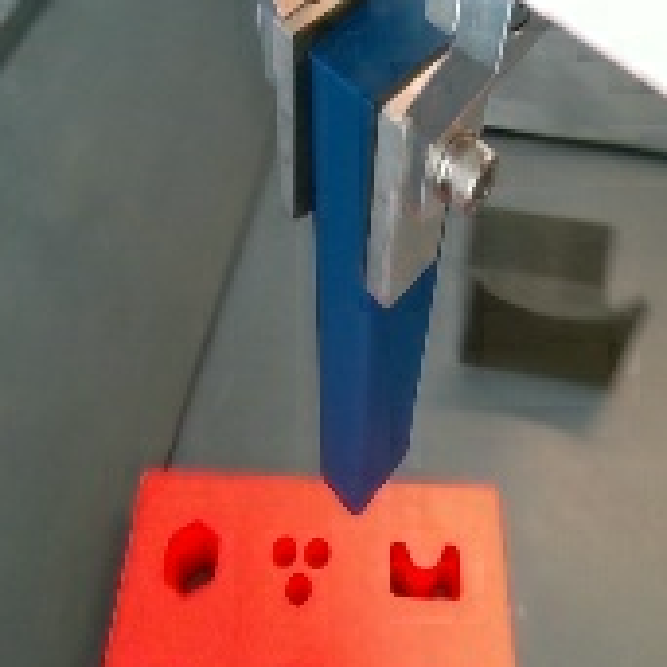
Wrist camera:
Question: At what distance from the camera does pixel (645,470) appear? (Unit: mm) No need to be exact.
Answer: roughly 447 millimeters

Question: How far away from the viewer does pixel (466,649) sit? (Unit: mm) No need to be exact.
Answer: roughly 340 millimeters

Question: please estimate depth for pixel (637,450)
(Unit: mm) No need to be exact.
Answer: roughly 455 millimeters

